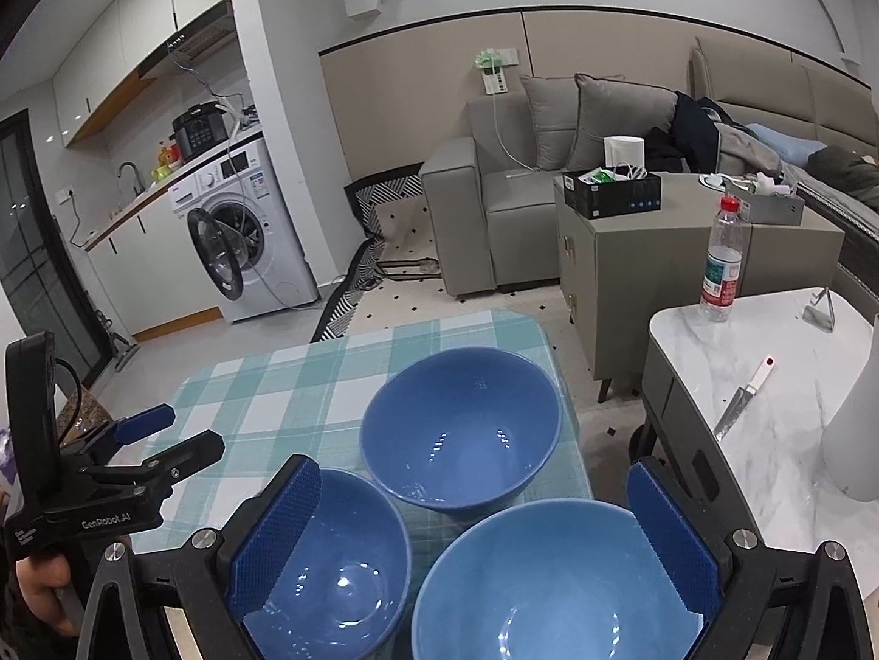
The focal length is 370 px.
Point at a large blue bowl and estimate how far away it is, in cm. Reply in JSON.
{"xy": [458, 433], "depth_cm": 36.4}
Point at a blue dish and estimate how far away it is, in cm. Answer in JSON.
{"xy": [336, 600], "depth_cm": 25.6}
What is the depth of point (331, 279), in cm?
164.9
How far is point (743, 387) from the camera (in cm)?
46.0
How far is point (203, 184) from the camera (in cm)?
121.6
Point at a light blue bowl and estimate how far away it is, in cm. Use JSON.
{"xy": [549, 617], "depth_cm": 21.9}
